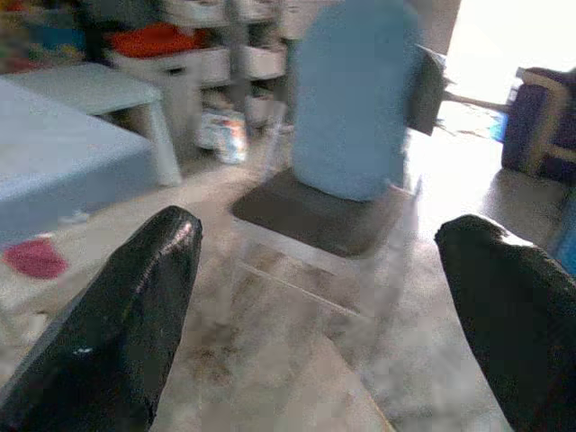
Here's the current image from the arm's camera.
What's the camera's distance to the chair at (306, 214)? It's 86.4 cm away.
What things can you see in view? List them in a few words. Chair, blue backrest cover, white stool, shelves, gripper fingers
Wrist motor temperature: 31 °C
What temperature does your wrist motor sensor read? 31 °C
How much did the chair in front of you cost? I can't tell the chair's price from a photo.
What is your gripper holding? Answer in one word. Nothing
